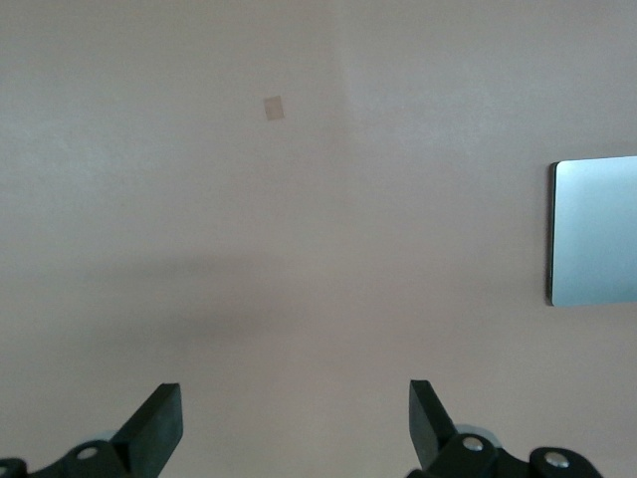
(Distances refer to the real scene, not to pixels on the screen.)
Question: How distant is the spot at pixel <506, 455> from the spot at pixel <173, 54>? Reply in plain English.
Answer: The vector from the spot at pixel <173, 54> to the spot at pixel <506, 455> has a length of 56 cm.

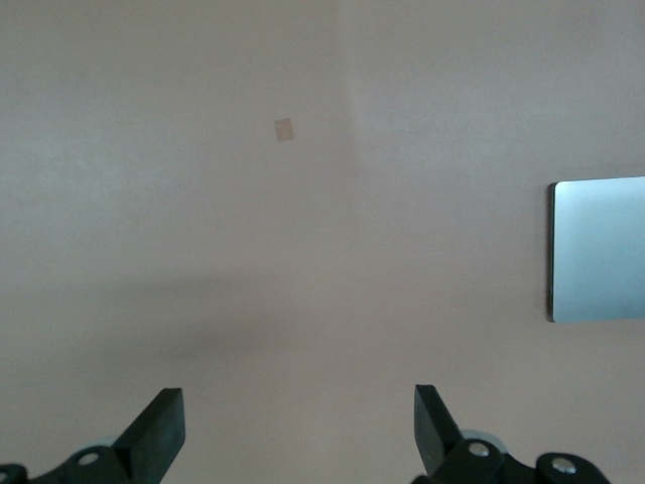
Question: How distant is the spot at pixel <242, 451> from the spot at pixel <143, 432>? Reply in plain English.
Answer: The vector from the spot at pixel <143, 432> to the spot at pixel <242, 451> has a length of 57 cm.

